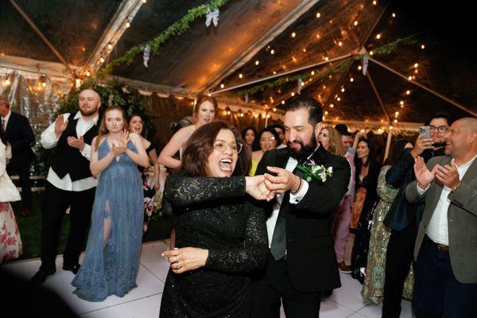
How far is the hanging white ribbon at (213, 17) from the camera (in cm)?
551.2
